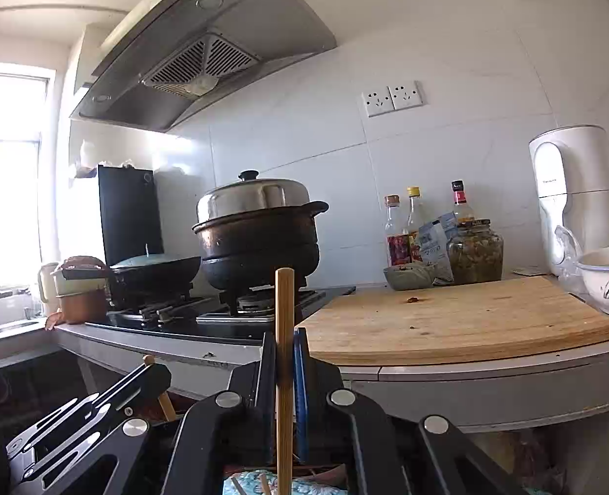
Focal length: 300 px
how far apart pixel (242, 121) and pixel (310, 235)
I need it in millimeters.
646 millimeters.
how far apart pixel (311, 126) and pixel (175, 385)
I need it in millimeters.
830 millimeters.
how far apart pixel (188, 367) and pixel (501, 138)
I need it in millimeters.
915 millimeters.
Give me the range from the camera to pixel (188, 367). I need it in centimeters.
42.7 centimeters.
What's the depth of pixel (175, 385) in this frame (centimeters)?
44.9 centimeters.
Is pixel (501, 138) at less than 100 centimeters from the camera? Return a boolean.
True
